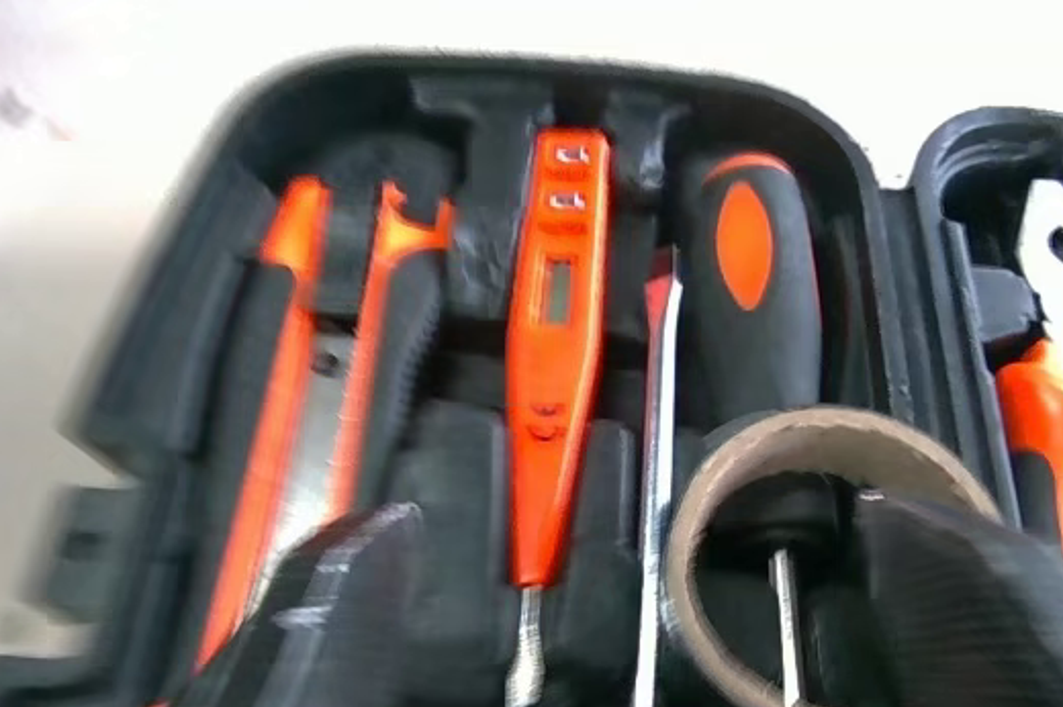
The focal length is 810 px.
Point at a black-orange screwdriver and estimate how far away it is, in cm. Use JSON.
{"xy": [555, 327], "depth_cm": 15.3}
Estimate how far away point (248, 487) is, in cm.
13.3
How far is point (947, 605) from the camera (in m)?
0.081
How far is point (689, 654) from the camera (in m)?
0.124
